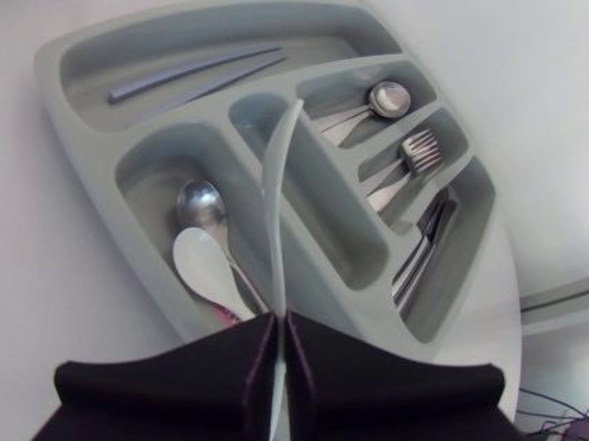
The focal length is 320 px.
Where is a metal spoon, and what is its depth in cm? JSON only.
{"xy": [200, 207], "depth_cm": 15.8}
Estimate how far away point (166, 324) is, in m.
0.145
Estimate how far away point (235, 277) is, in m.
0.166
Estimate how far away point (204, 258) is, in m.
0.155
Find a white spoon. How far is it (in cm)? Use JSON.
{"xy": [205, 268], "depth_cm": 15.5}
